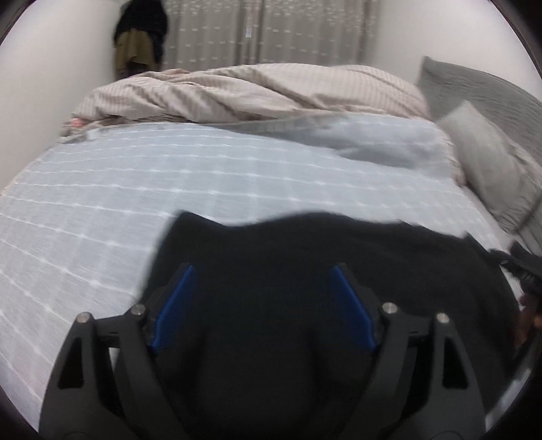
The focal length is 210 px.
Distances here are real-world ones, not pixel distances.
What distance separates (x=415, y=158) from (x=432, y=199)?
20.3cm

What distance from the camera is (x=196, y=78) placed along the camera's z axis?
558mm

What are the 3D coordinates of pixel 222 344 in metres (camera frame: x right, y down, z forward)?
(-0.034, 0.105, 0.139)

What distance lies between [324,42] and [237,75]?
1.624m

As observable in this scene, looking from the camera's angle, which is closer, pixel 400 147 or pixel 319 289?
pixel 319 289

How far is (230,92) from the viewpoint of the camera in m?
0.543

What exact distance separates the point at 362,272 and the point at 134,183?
0.394 metres

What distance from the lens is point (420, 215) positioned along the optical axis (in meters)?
0.353

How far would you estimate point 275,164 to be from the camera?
42.6cm

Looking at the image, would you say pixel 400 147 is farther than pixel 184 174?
Yes

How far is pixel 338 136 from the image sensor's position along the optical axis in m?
0.541

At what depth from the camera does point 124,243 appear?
23.3 centimetres

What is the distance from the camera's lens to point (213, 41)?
1.377 m

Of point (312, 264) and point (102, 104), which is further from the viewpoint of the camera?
point (102, 104)

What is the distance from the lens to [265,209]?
0.319 meters

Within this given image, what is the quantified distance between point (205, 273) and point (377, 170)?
48.2 centimetres

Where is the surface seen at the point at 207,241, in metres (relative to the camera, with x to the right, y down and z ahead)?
(-0.064, 0.031, 0.226)

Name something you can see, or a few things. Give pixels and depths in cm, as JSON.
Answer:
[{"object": "black garment", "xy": [305, 257], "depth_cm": 21.6}, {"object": "rumpled beige duvet", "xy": [236, 91], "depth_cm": 54.0}, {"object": "light blue checked bedspread", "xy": [135, 189], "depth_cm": 31.8}]
